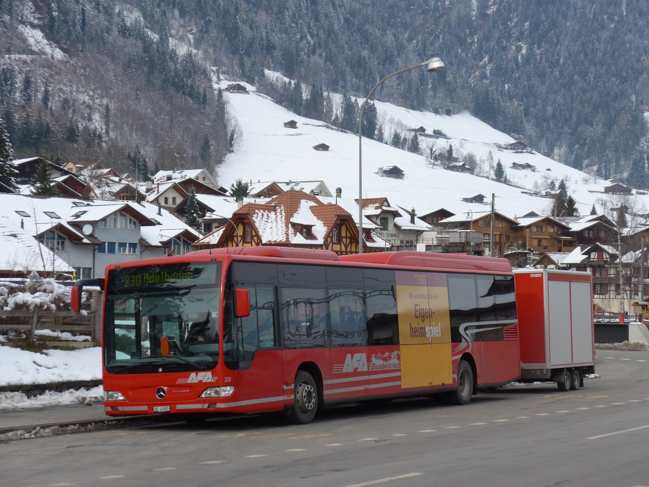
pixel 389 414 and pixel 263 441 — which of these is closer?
pixel 263 441

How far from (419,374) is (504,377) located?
3.82m

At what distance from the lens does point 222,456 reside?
11.7 meters

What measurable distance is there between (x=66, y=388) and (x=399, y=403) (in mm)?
7408

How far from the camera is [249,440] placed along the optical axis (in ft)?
44.1

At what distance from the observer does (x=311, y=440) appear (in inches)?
524

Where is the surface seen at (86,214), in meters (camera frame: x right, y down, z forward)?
(-18.32, -2.27, 72.06)

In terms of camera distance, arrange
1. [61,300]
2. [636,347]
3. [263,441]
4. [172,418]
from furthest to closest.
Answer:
1. [636,347]
2. [61,300]
3. [172,418]
4. [263,441]

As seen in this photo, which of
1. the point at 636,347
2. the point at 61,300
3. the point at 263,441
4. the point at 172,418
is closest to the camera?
the point at 263,441

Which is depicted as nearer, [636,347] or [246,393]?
[246,393]

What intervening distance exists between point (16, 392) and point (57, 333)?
12.4 ft

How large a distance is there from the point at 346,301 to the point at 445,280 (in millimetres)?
3855

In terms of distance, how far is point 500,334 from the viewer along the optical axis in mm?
21781

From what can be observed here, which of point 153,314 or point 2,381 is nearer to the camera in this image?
point 153,314

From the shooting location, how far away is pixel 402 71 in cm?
2453

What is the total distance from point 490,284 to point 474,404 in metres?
2.84

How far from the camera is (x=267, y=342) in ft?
49.6

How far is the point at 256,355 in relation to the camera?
1485 cm

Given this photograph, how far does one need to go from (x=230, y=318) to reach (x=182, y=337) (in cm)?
83

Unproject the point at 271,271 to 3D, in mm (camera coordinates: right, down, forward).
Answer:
(-884, 462, 15508)

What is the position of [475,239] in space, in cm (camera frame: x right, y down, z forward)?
(651, -17, 4025)

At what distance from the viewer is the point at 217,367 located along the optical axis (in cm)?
1434

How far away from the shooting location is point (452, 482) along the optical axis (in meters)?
9.44
